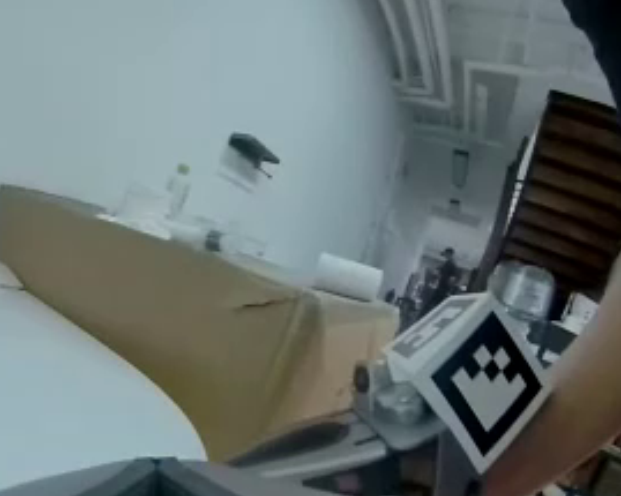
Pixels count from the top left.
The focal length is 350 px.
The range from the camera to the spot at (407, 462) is 0.17 m.
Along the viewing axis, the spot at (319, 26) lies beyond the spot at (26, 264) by 1.41 m.
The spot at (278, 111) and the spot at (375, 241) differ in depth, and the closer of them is the spot at (278, 111).
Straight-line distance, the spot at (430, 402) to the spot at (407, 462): 0.03 m.
